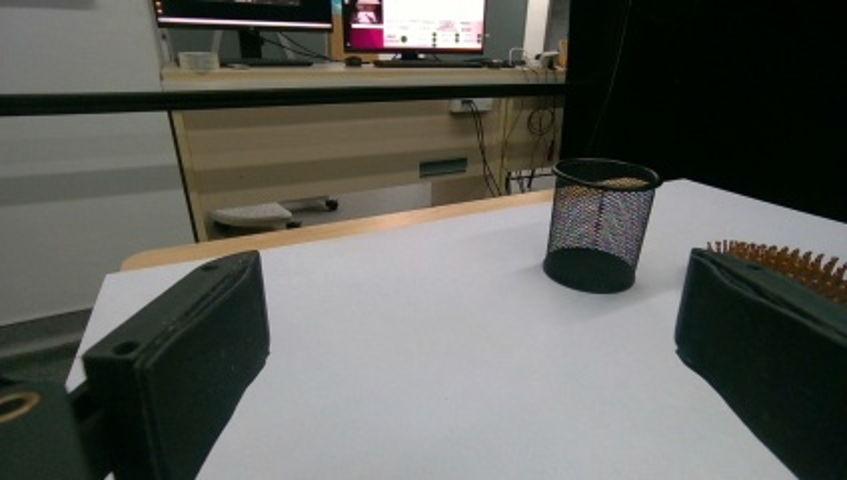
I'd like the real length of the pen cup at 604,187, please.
Approximately 125 millimeters

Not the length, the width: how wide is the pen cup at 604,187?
Approximately 73 millimeters

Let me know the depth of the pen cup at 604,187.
Approximately 332 millimeters

